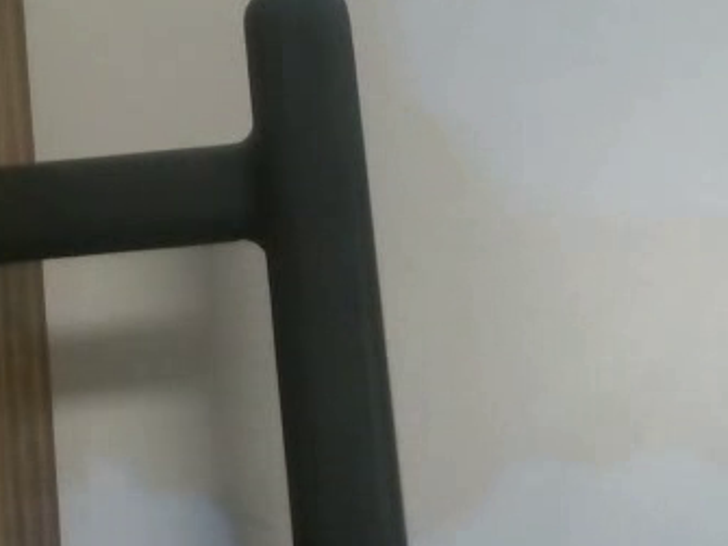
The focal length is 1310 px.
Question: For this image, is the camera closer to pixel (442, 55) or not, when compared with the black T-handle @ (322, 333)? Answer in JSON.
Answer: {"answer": false}

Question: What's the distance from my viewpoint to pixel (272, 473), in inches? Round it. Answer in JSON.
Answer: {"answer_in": 10}

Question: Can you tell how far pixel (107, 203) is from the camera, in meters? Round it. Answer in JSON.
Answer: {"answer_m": 0.17}

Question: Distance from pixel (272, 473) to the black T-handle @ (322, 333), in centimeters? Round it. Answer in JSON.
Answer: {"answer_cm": 9}

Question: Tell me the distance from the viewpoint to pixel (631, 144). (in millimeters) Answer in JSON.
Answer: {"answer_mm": 261}

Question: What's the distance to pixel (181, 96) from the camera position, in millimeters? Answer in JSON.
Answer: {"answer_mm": 260}

